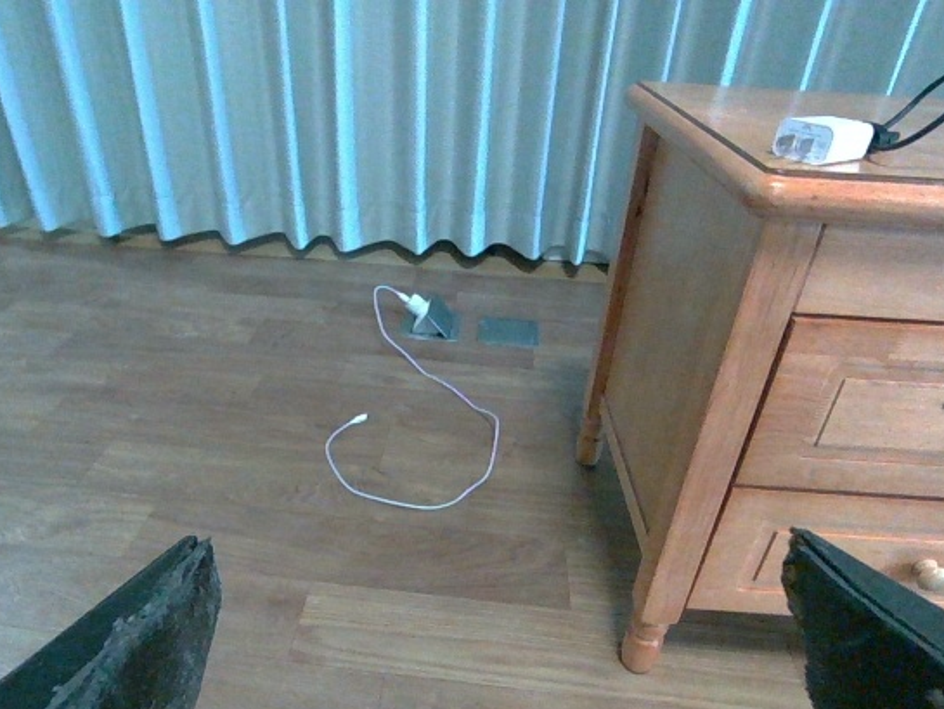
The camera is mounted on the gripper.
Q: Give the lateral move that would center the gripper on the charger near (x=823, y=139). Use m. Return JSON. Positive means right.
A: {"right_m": 0.238}
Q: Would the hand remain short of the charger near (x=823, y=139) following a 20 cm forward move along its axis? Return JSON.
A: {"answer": true}
